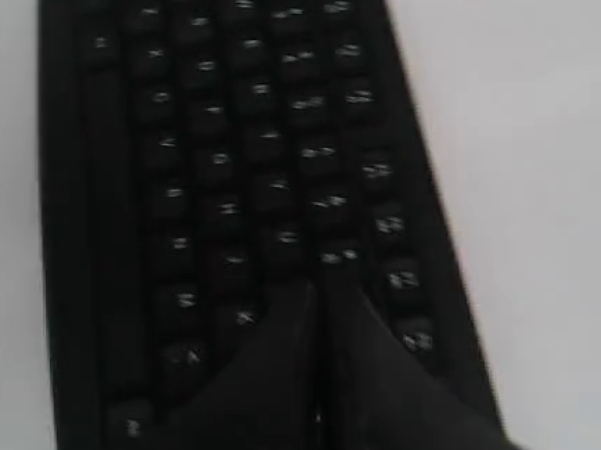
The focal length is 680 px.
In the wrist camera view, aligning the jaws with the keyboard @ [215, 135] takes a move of four centimetres to the left and zero centimetres up.
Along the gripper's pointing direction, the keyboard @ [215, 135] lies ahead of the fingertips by fourteen centimetres.
